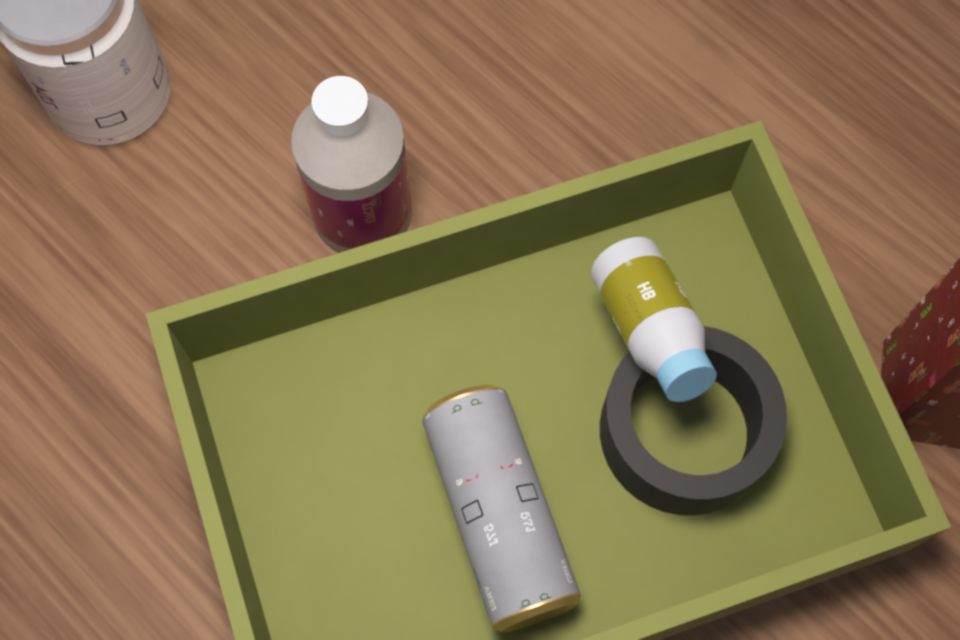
### is the bottle @ (654, 317) closer than 1000 mm to the camera
Yes or no?
yes

### How far is the surface at (208, 575) from where the picture was taken (mm)?
It's roughly 766 mm from the lens.

### how far the surface at (865, 422) from the can @ (500, 508)
I need it in mm.
Somewhere around 216 mm.

### What's the distance from my viewpoint to the can @ (500, 508) (mm)?
It's roughly 723 mm from the lens.

### What is the distance between the camera and the surface at (222, 21) (mm)?
I'd estimate 892 mm.

### depth of the surface at (411, 184)
I need it in mm.
I'd estimate 851 mm.

### If I'm looking through this camera, how far away is the surface at (305, 82) (mm)?
About 876 mm.

### Tell me how far into the scene the surface at (865, 422) sits, measured from the camera. I need it in mm.
It's about 746 mm away.

